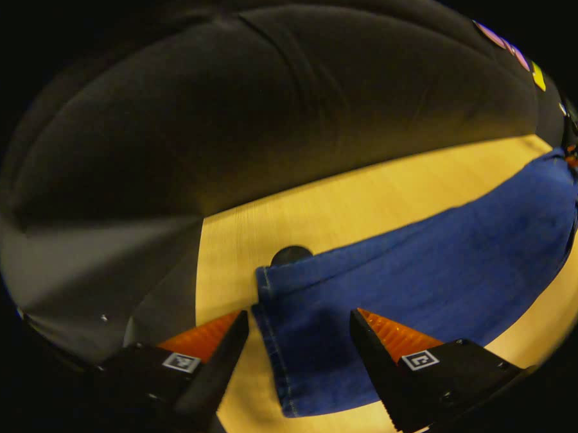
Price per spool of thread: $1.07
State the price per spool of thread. A spool of thread costs $1.07.
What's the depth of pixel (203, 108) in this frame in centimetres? 19.0
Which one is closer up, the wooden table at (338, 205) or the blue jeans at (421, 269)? blue jeans
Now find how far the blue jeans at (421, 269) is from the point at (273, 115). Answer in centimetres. 28.0
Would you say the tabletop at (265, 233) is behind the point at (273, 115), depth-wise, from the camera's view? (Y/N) Y
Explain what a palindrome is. A palindrome is a word or phrase that reads the same forwards and backwards.
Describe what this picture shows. A gripper with black and orange fingers is held over a piece of blue fabric lying on a light surface, with dark material behind it.
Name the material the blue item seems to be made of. Denim fabric
